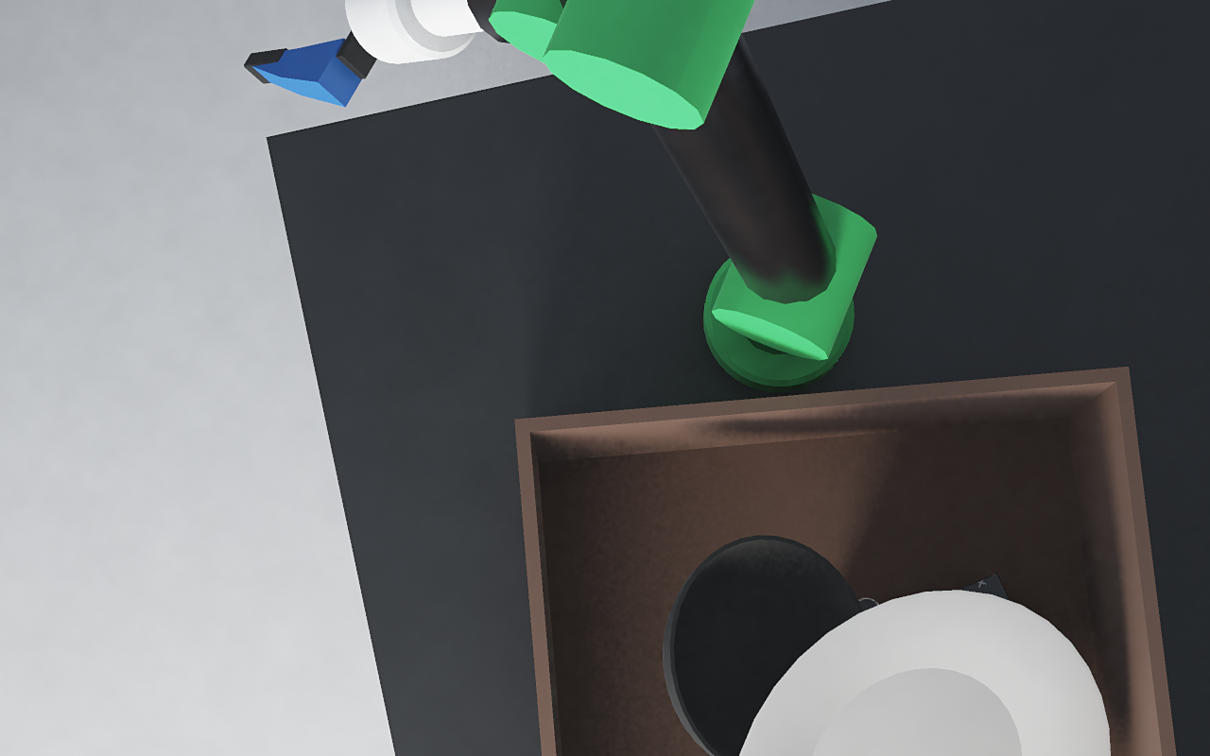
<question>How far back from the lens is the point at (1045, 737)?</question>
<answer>1.51 meters.</answer>
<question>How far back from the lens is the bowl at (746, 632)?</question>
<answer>1.54 meters.</answer>
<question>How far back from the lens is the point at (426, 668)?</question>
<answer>1.65 meters.</answer>
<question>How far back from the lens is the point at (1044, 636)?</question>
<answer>1.49 meters.</answer>
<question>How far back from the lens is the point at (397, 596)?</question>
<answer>1.65 meters.</answer>
